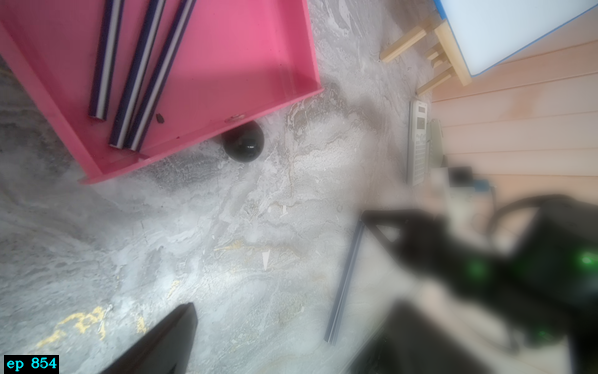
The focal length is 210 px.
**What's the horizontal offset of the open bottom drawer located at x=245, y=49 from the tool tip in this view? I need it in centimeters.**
3.7 cm left

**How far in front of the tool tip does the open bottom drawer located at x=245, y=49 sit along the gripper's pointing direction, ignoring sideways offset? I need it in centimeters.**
12.7 cm

